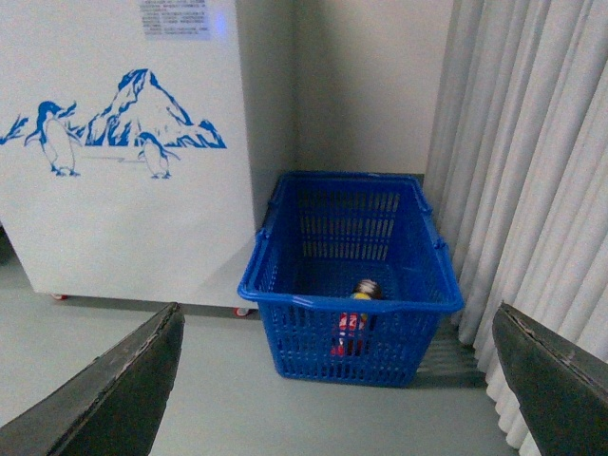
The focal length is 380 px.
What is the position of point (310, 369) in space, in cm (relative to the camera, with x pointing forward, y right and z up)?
(71.4, 1.1, -25.8)

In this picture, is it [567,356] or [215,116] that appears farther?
[215,116]

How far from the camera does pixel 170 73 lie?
0.564 m

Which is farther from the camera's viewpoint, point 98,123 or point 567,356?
point 98,123

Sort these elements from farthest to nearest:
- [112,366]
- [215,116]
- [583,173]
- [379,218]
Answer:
[379,218] → [215,116] → [583,173] → [112,366]

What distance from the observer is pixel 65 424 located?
62mm

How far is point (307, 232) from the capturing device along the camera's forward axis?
98.4 cm

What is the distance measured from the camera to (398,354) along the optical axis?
65.3 centimetres

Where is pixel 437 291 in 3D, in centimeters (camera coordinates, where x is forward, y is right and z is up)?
(61.8, 21.8, -9.6)

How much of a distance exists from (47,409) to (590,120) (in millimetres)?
521

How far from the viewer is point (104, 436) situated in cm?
6.9

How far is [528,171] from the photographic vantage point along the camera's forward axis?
0.529 m

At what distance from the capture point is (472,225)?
737 millimetres

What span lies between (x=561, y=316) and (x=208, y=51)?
1.943 feet

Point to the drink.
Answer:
(359,296)

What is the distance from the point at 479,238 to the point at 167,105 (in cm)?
59.0

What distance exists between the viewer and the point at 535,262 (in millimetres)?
528

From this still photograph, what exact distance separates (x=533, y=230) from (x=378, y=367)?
34.8cm

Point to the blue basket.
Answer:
(285, 285)
